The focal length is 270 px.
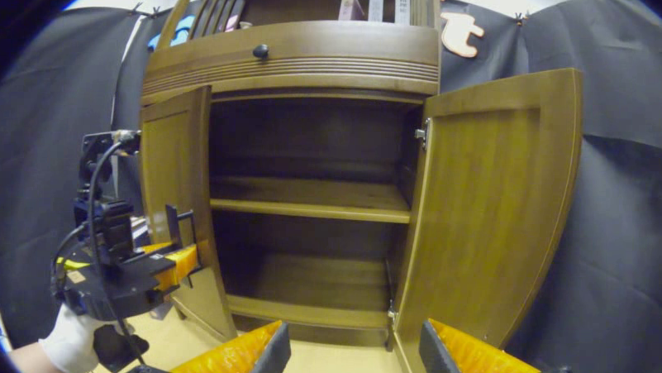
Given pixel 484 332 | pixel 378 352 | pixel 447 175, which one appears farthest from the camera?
pixel 378 352

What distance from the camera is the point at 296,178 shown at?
2.411ft

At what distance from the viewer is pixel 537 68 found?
0.739 metres

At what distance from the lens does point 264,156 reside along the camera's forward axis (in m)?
0.787

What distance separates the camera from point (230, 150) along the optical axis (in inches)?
30.92

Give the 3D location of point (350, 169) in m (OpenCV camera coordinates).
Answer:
(0.058, -0.059, 0.778)

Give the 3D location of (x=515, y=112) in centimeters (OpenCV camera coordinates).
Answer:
(14.6, -7.5, 17.0)

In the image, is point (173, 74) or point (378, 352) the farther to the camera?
point (378, 352)

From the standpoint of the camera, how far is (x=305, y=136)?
2.525 ft

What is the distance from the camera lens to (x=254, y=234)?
0.857m

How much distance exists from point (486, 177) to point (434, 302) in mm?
208

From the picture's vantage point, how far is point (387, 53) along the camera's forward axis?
369 millimetres

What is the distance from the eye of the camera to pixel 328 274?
710mm

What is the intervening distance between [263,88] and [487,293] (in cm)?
44.3

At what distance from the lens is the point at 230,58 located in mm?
396

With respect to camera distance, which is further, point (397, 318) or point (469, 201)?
point (397, 318)

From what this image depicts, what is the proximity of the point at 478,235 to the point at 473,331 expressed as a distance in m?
0.111

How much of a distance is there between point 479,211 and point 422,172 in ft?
0.573

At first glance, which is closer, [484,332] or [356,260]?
[484,332]

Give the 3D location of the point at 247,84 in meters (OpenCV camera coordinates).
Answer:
(-0.142, -0.198, 0.401)

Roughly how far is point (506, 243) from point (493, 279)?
0.131ft

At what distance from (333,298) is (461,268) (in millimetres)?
427

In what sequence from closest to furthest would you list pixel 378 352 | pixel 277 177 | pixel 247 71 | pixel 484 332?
pixel 484 332 → pixel 247 71 → pixel 378 352 → pixel 277 177
